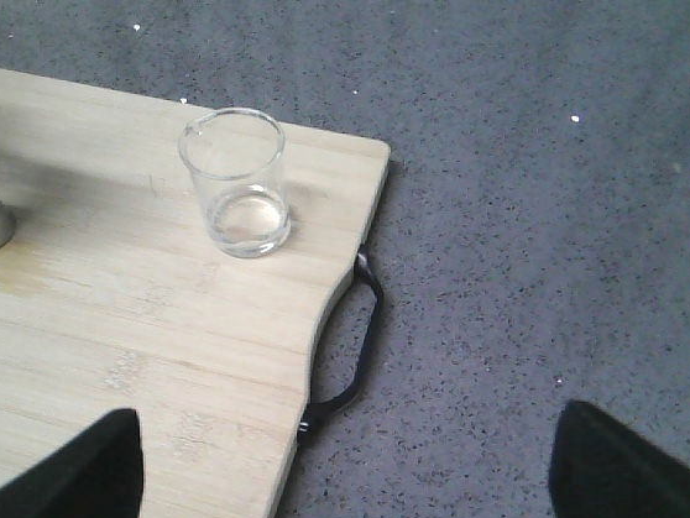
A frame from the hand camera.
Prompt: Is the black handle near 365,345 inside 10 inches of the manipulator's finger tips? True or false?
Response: True.

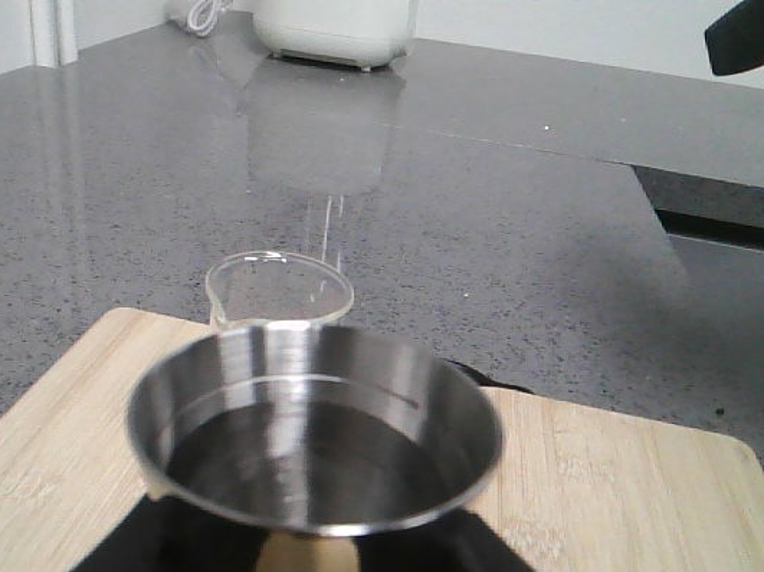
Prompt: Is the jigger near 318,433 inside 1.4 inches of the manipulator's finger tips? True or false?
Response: True.

